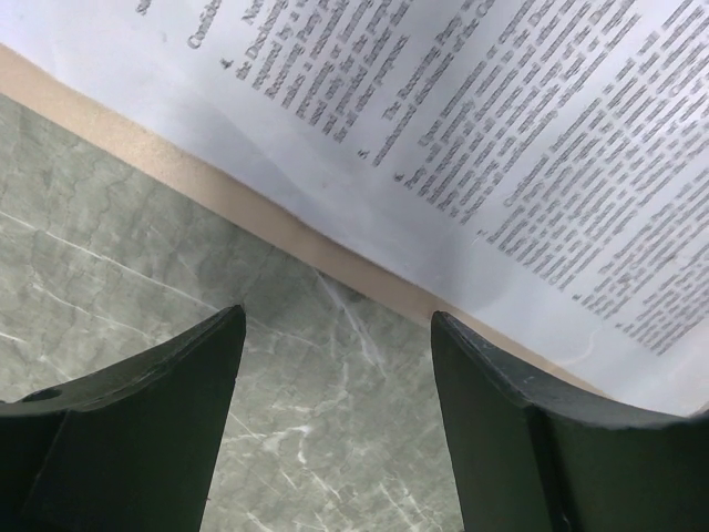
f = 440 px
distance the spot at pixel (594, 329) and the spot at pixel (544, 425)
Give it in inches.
5 in

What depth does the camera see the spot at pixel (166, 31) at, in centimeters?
11 cm

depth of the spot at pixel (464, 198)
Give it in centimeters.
14 cm

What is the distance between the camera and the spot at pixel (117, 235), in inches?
5 in

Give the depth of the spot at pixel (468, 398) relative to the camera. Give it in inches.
4 in

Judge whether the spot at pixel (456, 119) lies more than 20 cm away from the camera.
nope

